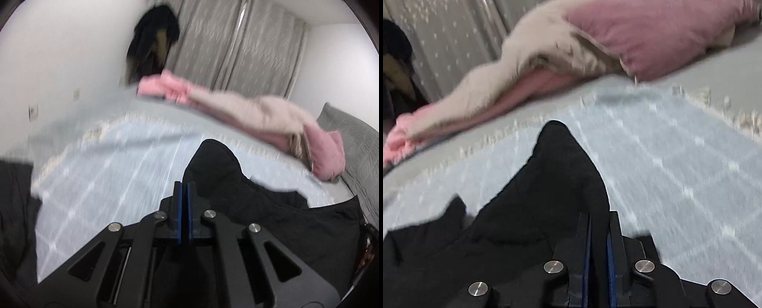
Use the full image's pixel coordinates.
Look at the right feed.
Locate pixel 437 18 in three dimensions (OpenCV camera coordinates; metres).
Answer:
(-1.316, -1.261, 1.810)

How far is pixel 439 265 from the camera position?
24.5 cm

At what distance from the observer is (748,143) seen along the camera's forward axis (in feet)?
0.887

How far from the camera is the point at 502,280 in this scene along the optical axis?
8.03 inches

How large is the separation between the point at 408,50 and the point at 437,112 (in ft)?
5.439

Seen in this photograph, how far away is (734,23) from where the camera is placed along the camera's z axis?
0.589m

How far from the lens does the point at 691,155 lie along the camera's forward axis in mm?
302

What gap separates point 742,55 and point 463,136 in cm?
90.2

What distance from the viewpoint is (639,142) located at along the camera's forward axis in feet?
1.232

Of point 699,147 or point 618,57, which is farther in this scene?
point 618,57

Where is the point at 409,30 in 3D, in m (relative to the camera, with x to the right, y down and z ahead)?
(-1.636, -1.183, 1.791)

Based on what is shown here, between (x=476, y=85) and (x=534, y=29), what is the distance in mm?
288

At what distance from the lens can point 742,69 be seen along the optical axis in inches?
18.14

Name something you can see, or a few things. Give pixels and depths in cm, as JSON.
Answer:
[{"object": "pink pillow", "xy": [659, 25], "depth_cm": 56.3}, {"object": "garment", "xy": [479, 253], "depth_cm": 24.1}]

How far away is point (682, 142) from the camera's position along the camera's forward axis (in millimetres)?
332

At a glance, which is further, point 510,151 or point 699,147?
point 510,151

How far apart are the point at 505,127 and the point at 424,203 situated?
30.6 cm

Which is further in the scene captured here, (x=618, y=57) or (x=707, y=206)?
(x=618, y=57)
